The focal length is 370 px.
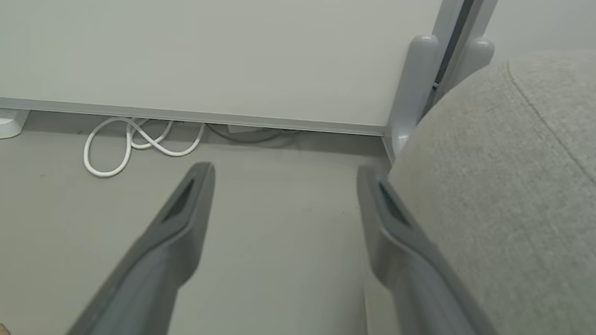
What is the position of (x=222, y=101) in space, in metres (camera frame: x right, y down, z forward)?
(-0.124, -0.106, 0.579)

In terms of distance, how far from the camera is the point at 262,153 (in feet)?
2.150

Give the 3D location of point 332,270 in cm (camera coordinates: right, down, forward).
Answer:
(4.5, 13.7, 49.1)

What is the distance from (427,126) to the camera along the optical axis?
0.895ft

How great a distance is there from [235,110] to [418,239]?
1.756ft

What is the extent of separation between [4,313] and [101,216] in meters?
0.161

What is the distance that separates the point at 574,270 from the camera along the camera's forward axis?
0.129 metres

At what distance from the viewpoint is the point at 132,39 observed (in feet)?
1.670

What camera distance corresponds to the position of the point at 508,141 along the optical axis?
0.183 meters

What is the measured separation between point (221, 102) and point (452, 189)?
0.446 metres

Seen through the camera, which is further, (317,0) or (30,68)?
(30,68)

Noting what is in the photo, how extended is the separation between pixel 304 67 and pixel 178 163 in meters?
0.269

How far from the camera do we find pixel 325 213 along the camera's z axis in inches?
22.09

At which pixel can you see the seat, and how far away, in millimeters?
(594, 204), 136 millimeters

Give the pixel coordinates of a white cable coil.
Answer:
[135,145]

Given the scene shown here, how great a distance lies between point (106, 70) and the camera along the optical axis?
541mm

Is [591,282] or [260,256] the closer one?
[591,282]

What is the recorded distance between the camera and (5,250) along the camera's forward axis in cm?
46.1

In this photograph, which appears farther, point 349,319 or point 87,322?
point 349,319
